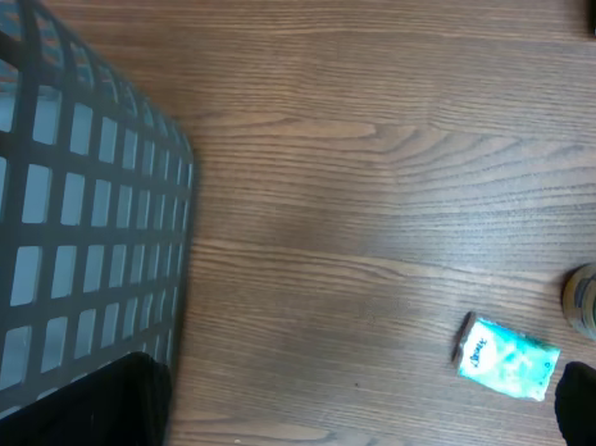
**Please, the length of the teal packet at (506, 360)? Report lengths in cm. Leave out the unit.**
7.7

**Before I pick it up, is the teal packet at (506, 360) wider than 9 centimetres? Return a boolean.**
False

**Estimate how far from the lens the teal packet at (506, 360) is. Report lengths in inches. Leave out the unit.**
13.5

